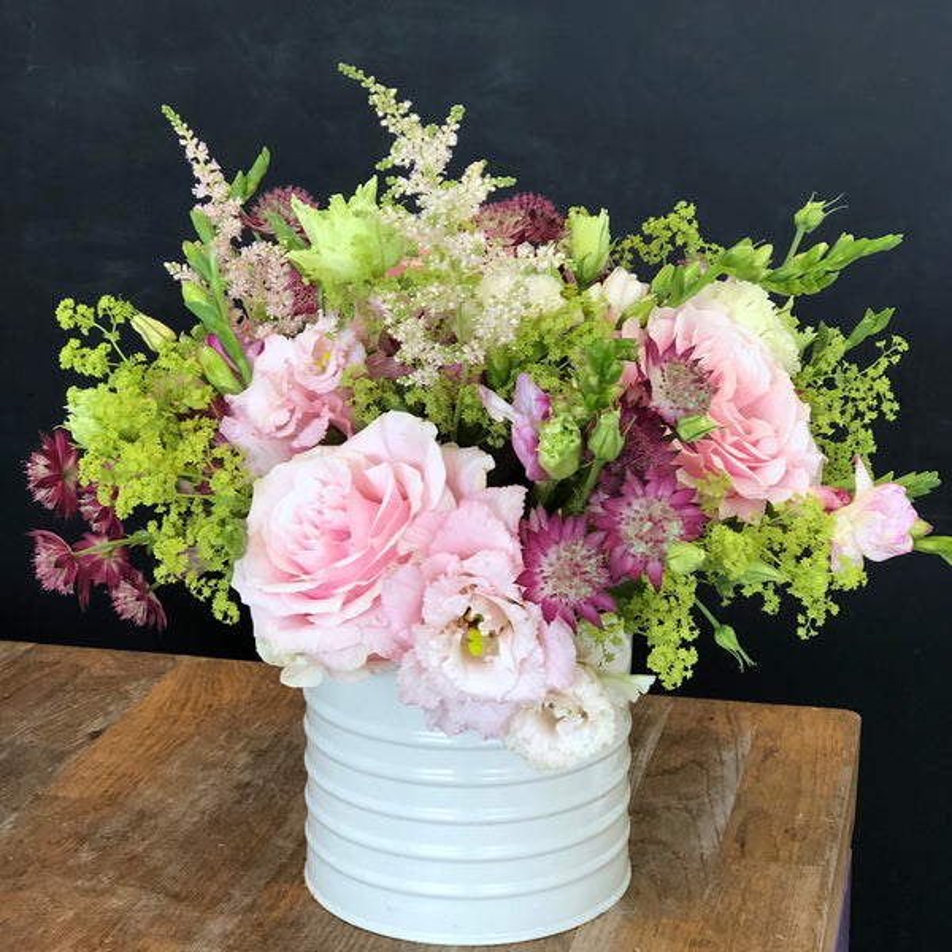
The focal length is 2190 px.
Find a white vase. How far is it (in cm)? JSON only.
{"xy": [454, 825], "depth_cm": 88.7}
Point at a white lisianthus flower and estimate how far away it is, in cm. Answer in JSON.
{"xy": [565, 724], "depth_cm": 83.7}
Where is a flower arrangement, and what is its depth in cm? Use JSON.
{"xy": [478, 441], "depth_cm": 86.0}
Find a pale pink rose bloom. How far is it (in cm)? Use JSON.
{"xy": [343, 543], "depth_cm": 81.9}
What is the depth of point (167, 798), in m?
1.066
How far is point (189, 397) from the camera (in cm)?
85.1
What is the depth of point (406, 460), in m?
0.827
